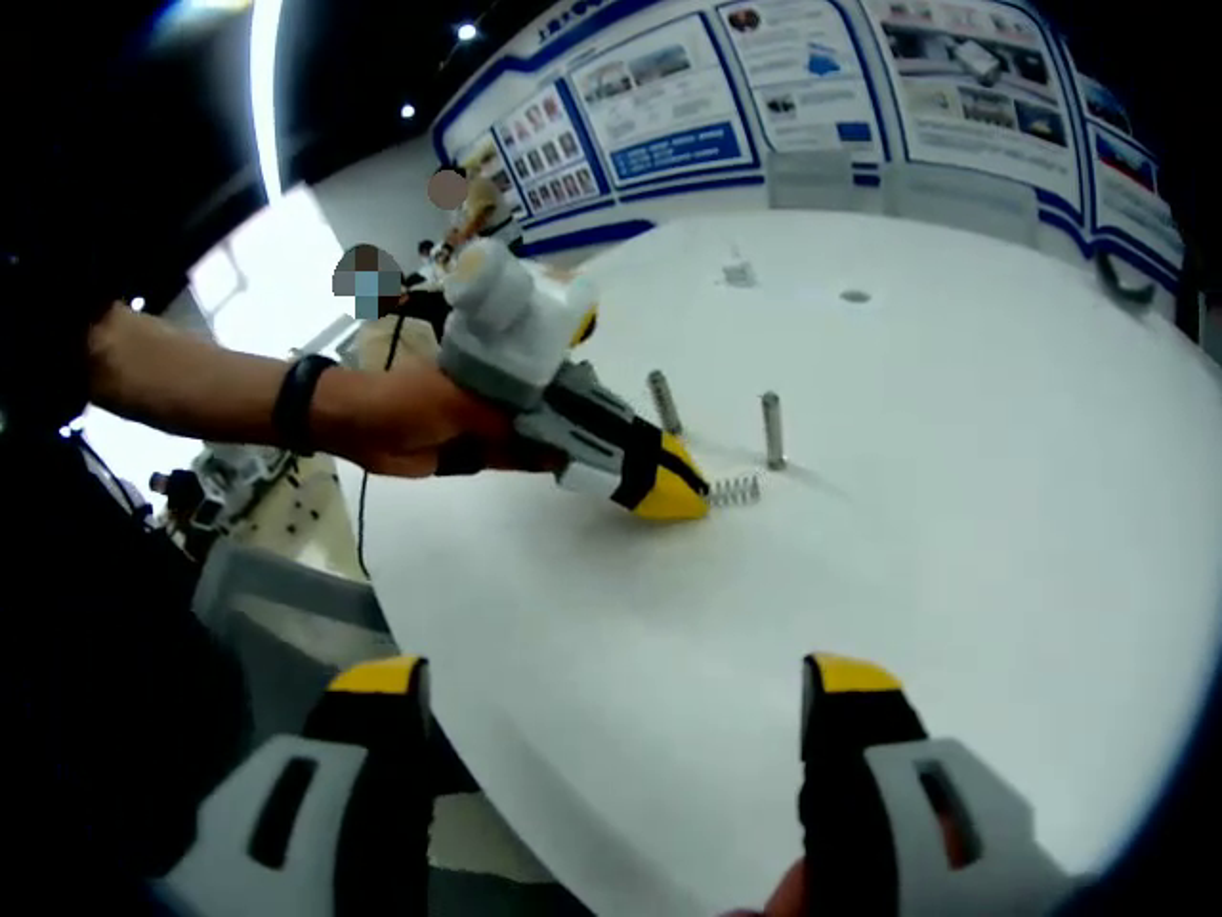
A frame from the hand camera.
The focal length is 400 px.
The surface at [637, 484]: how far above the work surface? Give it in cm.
about 5.2 centimeters

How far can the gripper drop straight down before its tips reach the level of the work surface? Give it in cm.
about 7.9 centimeters

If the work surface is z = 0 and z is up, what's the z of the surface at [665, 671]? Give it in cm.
about 0.0 centimeters

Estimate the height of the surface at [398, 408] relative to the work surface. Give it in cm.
about 14.3 centimeters

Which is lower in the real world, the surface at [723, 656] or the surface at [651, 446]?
the surface at [723, 656]

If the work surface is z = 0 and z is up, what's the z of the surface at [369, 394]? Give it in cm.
about 15.6 centimeters

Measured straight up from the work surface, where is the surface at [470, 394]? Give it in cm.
about 13.1 centimeters

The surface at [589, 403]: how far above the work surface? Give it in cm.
about 8.1 centimeters

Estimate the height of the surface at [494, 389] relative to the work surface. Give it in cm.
about 13.0 centimeters

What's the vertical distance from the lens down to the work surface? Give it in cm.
about 20.4 centimeters

